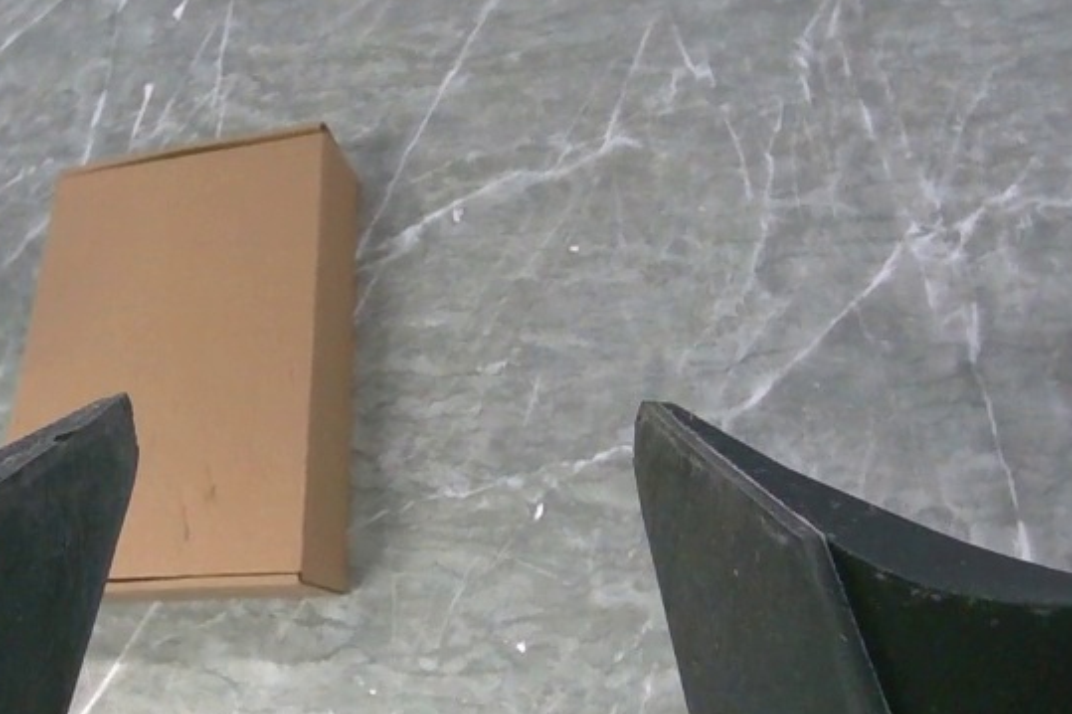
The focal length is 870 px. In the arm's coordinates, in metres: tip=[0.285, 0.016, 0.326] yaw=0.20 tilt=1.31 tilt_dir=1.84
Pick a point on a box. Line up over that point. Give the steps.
Box: at (195, 291)
Spot straight below the gripper: (579, 607)
Gap right in the picture ~ -0.195 m
Gap up in the picture ~ 0.169 m
Picture right, in the arm's axes = (cos(yaw), sin(yaw)) = (cos(0.20), sin(0.20)) = (0.980, 0.199)
Picture up, in the arm's axes = (-sin(yaw), cos(yaw)) = (-0.199, 0.980)
Move = gap right * picture right + gap up * picture up = -0.195 * (0.980, 0.199) + 0.169 * (-0.199, 0.980) = (-0.225, 0.127) m
Goal = tip + move = (0.285, 0.016) + (-0.225, 0.127) = (0.060, 0.143) m
Length of the move = sqrt((-0.225)**2 + 0.127**2) = 0.258 m
Lined up before the move (within 0.02 m)? 0.258 >= 0.02, so no
